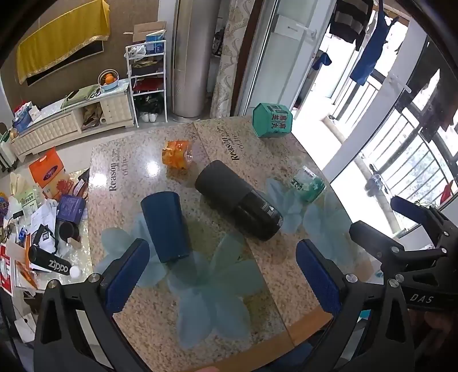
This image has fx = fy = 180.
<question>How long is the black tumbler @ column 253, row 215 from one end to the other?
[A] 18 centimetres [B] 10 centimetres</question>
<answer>[A] 18 centimetres</answer>
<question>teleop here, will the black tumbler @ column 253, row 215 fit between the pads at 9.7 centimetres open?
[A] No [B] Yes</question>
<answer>[B] Yes</answer>
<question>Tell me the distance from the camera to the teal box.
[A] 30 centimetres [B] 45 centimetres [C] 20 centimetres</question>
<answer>[B] 45 centimetres</answer>
